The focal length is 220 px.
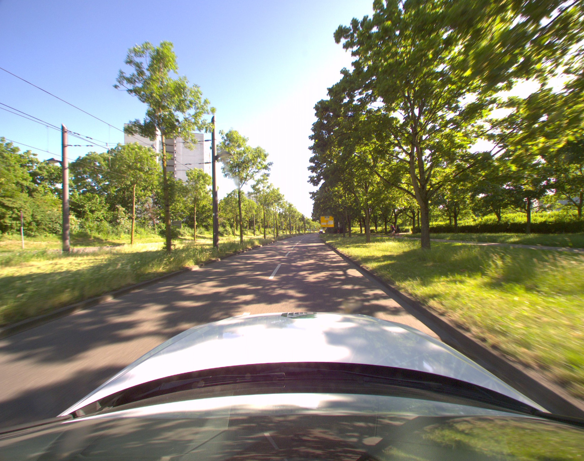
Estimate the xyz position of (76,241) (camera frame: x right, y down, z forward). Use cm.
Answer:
(-2511, 144, 2497)

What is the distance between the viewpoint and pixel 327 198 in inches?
1125

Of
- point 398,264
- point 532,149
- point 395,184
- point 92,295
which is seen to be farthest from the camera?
point 395,184

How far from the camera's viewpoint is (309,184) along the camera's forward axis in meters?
21.9

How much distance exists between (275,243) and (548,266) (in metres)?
23.9

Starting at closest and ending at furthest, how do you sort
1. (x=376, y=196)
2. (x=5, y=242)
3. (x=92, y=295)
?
1. (x=92, y=295)
2. (x=376, y=196)
3. (x=5, y=242)

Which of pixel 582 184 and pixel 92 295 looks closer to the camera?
pixel 92 295

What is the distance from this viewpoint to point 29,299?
3758 mm

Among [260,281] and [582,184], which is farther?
[582,184]

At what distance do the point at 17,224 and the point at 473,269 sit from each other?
113 feet

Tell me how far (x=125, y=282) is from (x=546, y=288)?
959 centimetres

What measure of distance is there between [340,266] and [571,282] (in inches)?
235

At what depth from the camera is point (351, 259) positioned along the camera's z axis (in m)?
10.1

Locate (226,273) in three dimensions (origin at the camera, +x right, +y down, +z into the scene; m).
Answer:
(-2.53, 1.59, 7.89)

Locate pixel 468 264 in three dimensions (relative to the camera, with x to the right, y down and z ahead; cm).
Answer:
(531, 107, 672)

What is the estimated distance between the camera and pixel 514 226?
1102 inches

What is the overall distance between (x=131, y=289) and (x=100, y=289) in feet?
2.11

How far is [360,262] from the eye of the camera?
358 inches

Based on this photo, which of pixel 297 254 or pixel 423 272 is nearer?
pixel 423 272

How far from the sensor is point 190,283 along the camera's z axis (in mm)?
6392

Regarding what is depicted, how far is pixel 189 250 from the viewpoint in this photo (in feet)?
32.3

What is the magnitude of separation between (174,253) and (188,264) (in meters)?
0.69

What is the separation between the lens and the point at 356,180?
19.1 meters
